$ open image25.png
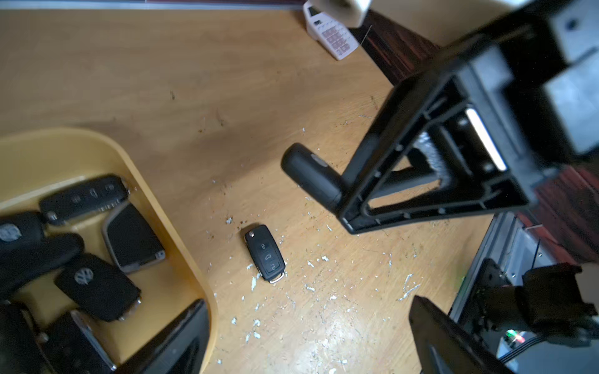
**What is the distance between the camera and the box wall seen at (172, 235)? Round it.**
19 cm

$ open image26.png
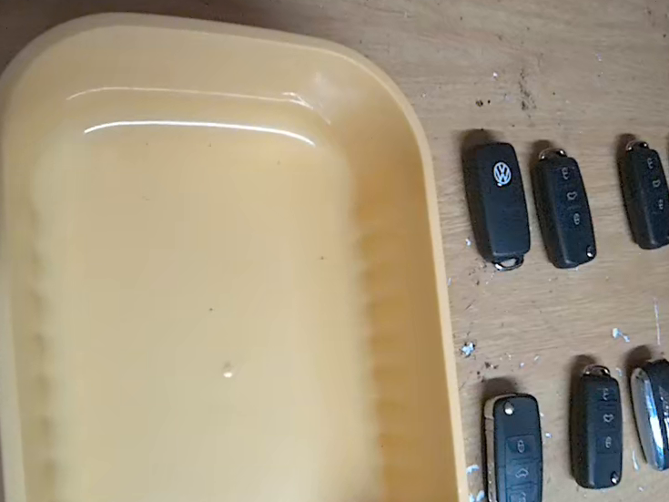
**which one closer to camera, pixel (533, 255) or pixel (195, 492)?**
Pixel (195, 492)

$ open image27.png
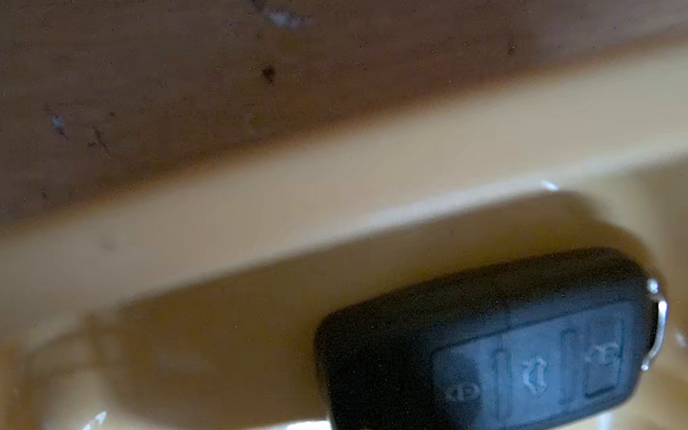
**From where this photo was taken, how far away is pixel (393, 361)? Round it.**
9 cm

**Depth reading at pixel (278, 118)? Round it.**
9 cm

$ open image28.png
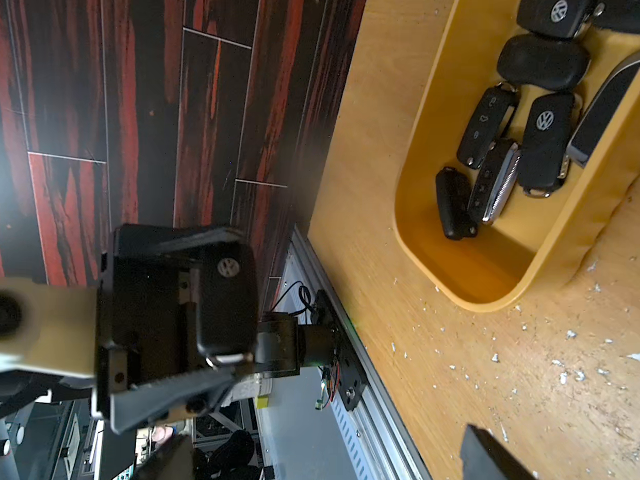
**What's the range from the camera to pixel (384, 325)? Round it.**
45 cm

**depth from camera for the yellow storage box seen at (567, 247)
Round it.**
20 cm

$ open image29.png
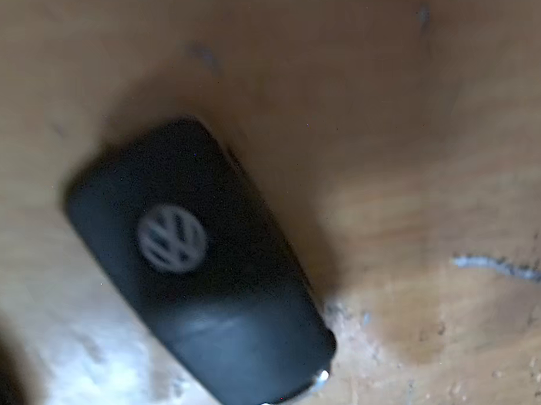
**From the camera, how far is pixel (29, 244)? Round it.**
9 cm

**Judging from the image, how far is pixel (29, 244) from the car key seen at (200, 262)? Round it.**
4 cm

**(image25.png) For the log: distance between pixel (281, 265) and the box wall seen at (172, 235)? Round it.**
13 cm

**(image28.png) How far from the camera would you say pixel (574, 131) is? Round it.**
24 cm

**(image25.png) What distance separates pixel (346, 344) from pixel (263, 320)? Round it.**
12 cm

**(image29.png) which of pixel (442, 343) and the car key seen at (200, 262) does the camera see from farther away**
Pixel (442, 343)

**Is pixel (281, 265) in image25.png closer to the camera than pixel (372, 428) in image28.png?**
Yes

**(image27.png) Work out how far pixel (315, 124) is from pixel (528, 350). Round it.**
6 cm

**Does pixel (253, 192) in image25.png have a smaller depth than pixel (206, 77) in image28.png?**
Yes

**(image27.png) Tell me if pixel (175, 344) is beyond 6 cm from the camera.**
Yes

